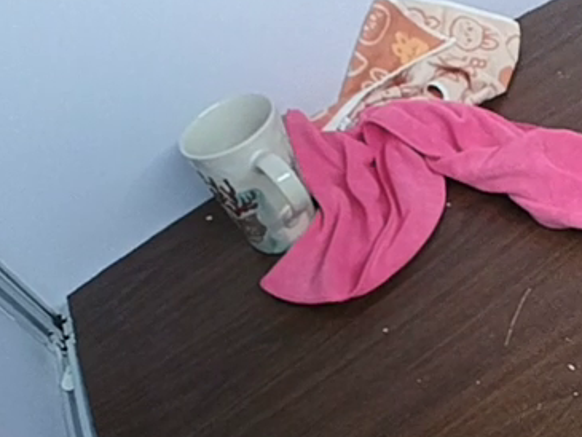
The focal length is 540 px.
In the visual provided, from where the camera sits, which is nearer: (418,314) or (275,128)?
(418,314)

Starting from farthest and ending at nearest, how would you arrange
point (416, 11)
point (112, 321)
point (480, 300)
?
1. point (416, 11)
2. point (112, 321)
3. point (480, 300)

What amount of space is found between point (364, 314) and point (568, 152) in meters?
0.237

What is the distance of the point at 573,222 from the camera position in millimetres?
407

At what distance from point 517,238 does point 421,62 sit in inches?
9.29

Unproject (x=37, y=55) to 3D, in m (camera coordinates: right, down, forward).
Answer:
(-0.248, -0.166, 0.476)

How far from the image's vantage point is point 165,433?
0.431m

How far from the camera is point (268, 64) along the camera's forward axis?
58.8cm

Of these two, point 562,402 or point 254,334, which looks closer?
point 562,402

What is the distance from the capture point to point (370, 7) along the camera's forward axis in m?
0.599

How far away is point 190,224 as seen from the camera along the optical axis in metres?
0.618

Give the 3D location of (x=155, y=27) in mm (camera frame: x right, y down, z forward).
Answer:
(-137, -196, 515)

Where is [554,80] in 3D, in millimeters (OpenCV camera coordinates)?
(307, -167, 568)

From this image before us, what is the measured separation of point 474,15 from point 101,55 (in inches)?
17.60

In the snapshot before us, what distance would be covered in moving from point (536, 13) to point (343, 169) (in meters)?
0.410

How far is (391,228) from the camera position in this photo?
47.9cm

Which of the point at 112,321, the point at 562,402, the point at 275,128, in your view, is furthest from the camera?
the point at 112,321

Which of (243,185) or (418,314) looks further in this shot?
(243,185)

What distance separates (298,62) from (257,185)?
21.0 cm

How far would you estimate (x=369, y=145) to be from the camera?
21.59 inches

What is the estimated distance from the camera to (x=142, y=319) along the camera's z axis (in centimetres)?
53.7

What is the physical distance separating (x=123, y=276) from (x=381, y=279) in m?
0.310

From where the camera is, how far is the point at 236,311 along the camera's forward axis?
0.498 metres
